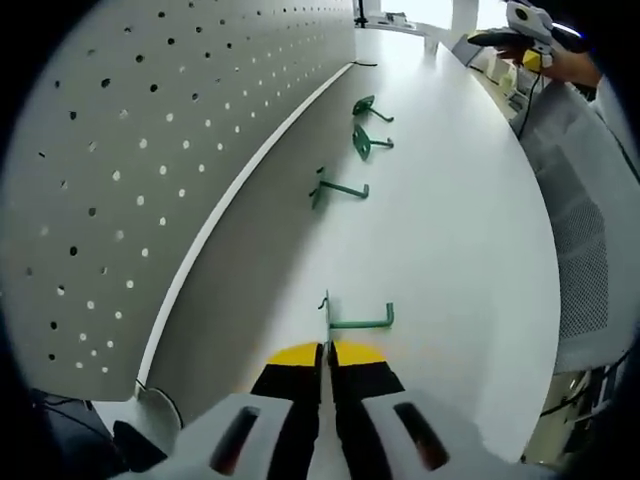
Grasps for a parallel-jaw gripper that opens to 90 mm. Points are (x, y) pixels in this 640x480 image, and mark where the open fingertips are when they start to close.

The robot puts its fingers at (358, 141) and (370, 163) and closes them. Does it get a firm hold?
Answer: No

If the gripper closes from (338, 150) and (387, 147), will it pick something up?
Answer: Yes

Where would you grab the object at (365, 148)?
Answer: [[346, 146], [375, 142]]

